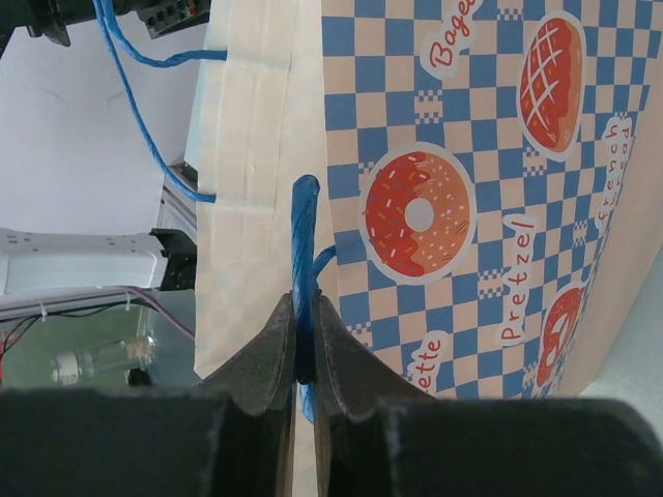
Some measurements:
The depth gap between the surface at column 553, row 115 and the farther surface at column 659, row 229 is 0.115 m.
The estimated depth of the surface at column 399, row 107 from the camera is 0.170 m.
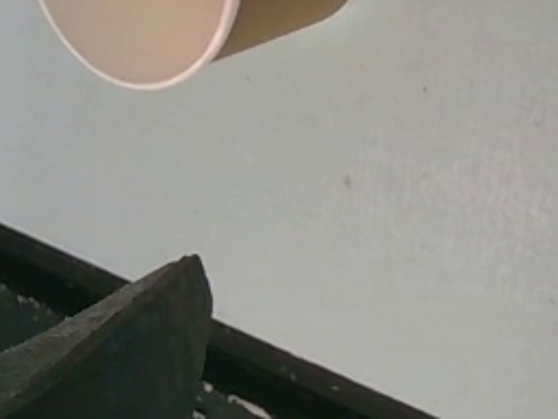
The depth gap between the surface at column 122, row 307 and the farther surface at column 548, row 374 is 0.217 m.
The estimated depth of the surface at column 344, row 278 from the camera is 0.391 m.
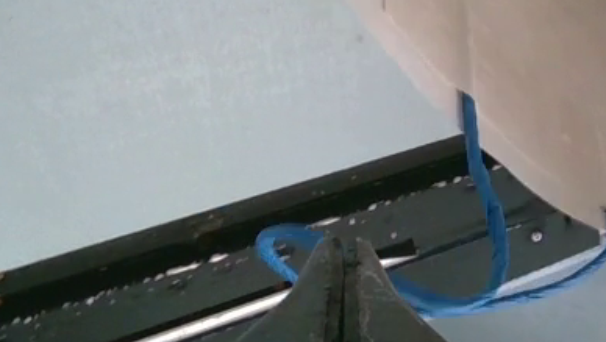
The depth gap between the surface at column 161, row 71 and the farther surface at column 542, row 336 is 0.242 m.
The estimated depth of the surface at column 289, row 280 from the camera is 0.461 m.
